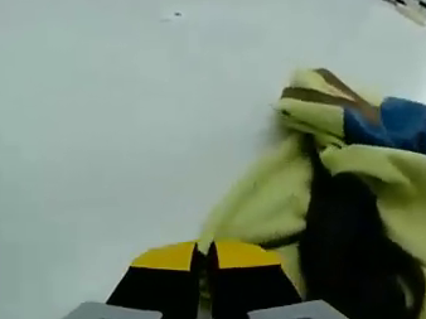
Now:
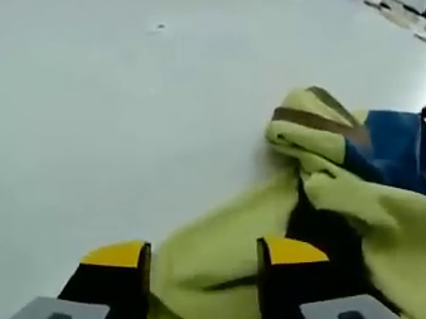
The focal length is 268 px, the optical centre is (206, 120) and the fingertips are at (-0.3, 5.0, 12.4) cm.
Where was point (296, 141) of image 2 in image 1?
[301, 118]
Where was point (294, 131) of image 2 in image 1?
[294, 106]
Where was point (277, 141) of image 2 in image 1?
[285, 118]
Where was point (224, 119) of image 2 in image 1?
[237, 101]
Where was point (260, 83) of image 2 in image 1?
[272, 69]
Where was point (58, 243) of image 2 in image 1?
[76, 229]
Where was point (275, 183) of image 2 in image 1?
[288, 155]
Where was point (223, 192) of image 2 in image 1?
[236, 170]
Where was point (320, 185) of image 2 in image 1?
[334, 154]
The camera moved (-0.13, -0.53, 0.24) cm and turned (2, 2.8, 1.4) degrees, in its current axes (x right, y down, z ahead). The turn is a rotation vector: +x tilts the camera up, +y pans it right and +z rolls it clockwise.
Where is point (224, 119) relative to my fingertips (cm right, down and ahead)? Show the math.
Match in image 1: (237, 101)
Lens distortion: small
Corrected for the turn = (237, 101) rotated by (-2, -2.8, -1.4) degrees = (223, 110)
Parallax in y = 110 - 119 = -9 px, too small to triangulate
Depth ≈ 25.5 cm
Right of the camera = (x - centre x) · depth / focal length = (224 - 206) · 25.5 / 268 = 1.7 cm
Down from the camera = (y - centre y) · depth / focal length = (119 - 120) · 25.5 / 268 = -0.1 cm
Offset = (right, down, depth) - fingertips = (1.7, -0.1, 25.5) - (-0.3, 5.0, 12.4) = (2.0, -5.1, 13.1) cm
Between the fingers? no
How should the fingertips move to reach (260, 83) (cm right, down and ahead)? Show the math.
Match in image 1: (272, 69)
Lens distortion: small
Corrected for the turn = (272, 69) rotated by (-2, -2.8, -1.4) degrees = (257, 78)
Parallax in y = 78 - 83 = -5 px, too small to triangulate
Depth ≈ 31.7 cm
Right of the camera ≈ 6.5 cm
Down from the camera ≈ -4.5 cm
Offset = (right, down, depth) - fingertips = (6.5, -4.5, 31.7) - (-0.3, 5.0, 12.4) = (6.8, -9.5, 19.3) cm
Between the fingers? no
